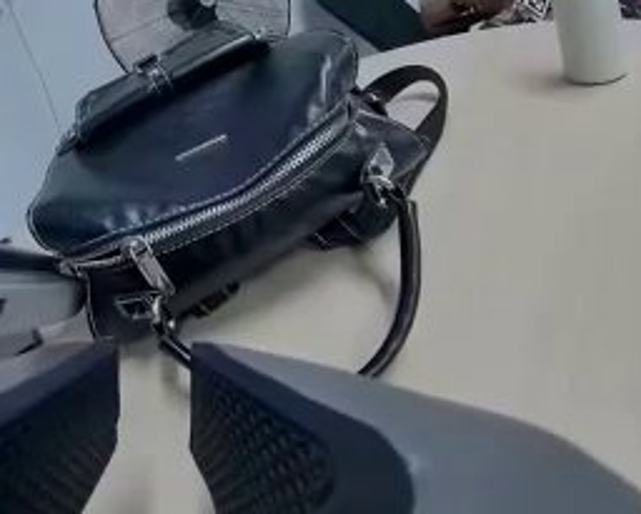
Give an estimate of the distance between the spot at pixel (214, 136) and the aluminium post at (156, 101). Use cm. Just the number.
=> no aluminium post in this image
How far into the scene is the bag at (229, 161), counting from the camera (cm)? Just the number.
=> 21.0
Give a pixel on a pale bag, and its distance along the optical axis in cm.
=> pale bag not found
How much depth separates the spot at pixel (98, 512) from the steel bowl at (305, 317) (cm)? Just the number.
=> steel bowl not found
